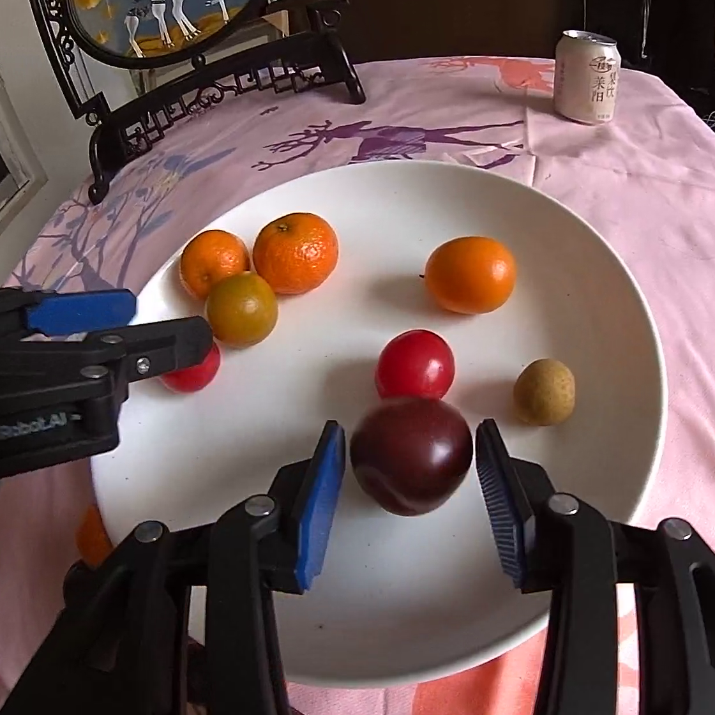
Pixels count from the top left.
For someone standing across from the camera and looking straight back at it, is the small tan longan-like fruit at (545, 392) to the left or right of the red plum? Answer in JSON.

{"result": "left"}

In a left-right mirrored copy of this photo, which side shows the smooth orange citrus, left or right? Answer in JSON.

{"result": "left"}

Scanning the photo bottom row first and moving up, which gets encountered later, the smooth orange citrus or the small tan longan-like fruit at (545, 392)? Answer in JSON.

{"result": "the smooth orange citrus"}

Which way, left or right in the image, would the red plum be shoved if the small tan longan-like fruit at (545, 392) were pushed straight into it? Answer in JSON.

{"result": "left"}

